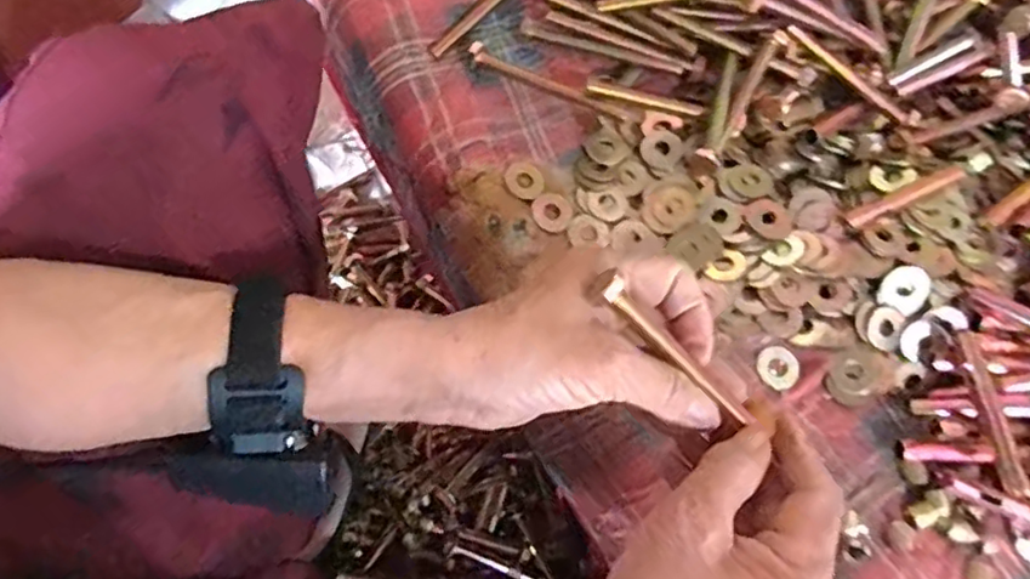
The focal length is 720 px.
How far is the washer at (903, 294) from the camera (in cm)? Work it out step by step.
Endpoints: (919, 267), (897, 311)
Physical span ≈ 2.9 cm
Span in pixels = √((919 − 897)² + (311 − 267)²) = 49 px
Distance = focal length × physical span ÷ span in pixels = 720 × 2.9 ÷ 49 = 42.6 cm
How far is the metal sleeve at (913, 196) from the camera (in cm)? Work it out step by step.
Endpoints: (847, 223), (964, 168)
Physical span ≈ 7.7 cm
Span in pixels = √((964 − 847)² + (223 − 168)²) = 129 px
Distance = focal length × physical span ÷ span in pixels = 720 × 7.7 ÷ 129 = 43.0 cm
